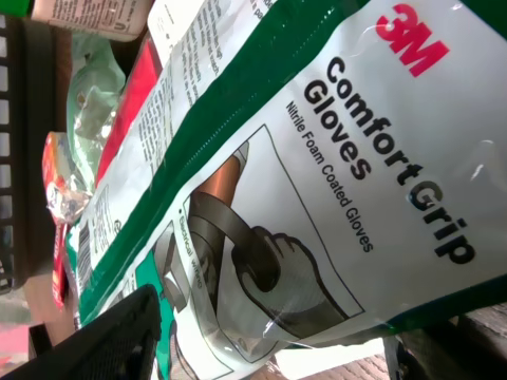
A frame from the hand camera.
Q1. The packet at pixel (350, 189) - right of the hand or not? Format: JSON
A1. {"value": true}

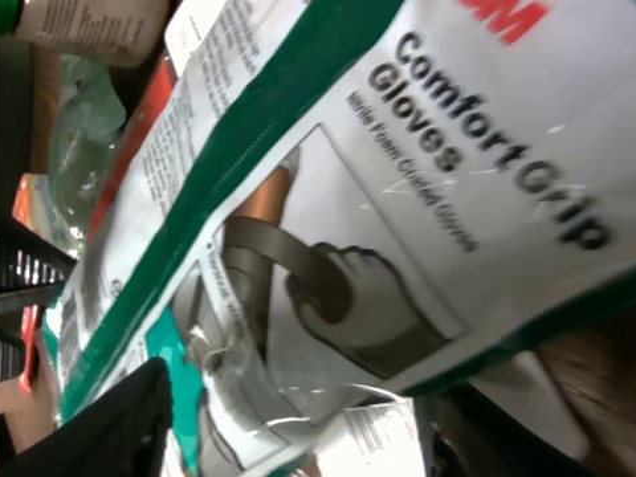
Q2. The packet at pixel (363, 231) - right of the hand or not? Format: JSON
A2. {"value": true}

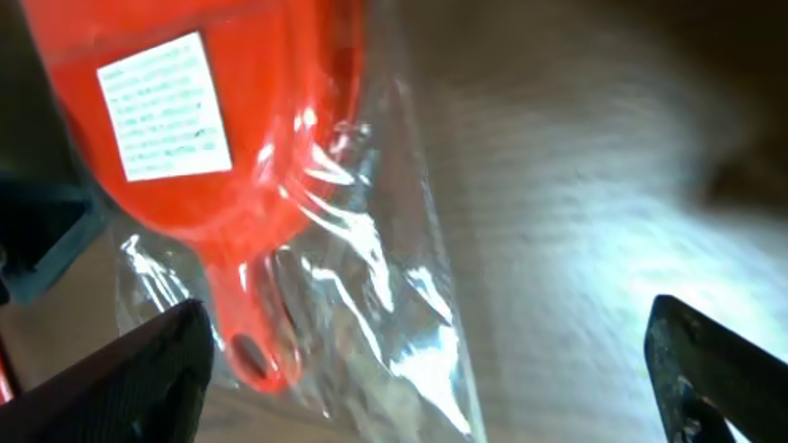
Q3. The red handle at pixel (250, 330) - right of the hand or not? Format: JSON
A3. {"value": false}

